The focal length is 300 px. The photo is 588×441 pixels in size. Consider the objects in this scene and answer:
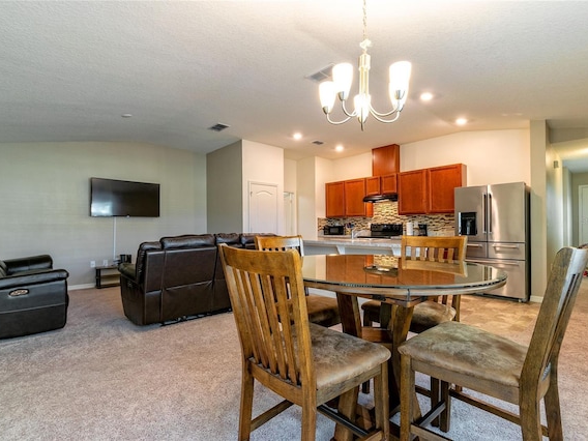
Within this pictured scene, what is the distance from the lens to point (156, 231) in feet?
20.4

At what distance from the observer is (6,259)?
4.75 metres

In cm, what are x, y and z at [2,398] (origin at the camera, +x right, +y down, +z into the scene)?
(-180, 110, 183)

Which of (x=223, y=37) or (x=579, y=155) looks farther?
(x=579, y=155)

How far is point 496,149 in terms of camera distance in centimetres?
491

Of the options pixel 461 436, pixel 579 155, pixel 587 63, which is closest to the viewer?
pixel 461 436

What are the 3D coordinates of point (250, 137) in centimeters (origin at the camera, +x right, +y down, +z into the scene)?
(-80, -151, 547)

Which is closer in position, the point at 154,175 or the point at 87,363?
the point at 87,363

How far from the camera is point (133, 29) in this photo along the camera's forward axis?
223 cm

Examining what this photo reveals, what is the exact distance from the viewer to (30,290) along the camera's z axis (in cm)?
279

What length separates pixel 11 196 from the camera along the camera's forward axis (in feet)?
15.7

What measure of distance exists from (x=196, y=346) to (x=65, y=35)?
2.65 m

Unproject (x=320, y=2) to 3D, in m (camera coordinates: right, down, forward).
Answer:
(0.17, -1.46, 2.03)

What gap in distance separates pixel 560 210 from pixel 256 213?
18.7ft

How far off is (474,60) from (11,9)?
3468 millimetres

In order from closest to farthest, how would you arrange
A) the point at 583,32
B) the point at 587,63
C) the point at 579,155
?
the point at 583,32 → the point at 587,63 → the point at 579,155

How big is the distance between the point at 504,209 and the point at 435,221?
1453mm

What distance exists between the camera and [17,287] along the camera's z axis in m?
2.73

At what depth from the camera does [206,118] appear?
14.6 ft

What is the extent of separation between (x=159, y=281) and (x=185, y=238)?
490mm

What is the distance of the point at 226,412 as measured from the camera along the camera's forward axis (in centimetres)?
169

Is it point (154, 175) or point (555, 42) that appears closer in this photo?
point (555, 42)

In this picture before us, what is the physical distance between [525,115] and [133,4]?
4.57 meters
